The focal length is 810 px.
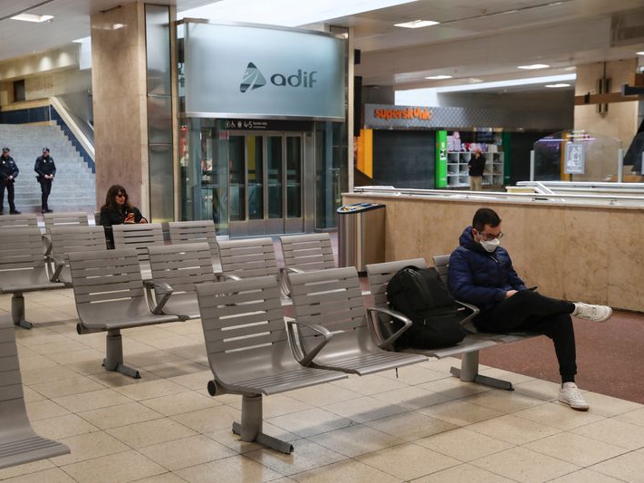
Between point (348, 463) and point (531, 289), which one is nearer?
point (348, 463)

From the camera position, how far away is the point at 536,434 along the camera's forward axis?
4995 millimetres

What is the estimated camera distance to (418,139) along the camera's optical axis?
3123 cm

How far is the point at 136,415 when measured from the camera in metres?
5.34

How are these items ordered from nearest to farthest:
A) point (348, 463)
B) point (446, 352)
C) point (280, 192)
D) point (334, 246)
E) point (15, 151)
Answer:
point (348, 463), point (446, 352), point (334, 246), point (280, 192), point (15, 151)

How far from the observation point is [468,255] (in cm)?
590

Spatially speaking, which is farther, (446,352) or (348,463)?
(446,352)

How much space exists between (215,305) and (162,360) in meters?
2.33

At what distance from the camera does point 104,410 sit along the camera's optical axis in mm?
5426

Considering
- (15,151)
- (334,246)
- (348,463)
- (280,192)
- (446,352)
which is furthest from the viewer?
(15,151)

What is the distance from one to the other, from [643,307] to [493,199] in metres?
2.31

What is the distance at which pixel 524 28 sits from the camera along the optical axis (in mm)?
19506

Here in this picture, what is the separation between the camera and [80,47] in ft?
88.0

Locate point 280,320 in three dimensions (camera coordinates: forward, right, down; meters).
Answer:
(5.05, -0.26, 0.49)

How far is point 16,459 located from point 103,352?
3.82m

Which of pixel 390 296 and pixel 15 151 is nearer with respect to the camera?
pixel 390 296

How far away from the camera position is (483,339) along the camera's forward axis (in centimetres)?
568

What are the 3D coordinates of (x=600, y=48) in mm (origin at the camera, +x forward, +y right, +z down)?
(18365, 6317, -4369)

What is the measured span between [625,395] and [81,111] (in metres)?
26.0

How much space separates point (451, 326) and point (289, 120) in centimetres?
1232

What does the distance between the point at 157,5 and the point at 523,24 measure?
787cm

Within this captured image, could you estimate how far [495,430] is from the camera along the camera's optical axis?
16.6 ft

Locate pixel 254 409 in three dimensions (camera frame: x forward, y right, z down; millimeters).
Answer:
(4785, -397, 993)
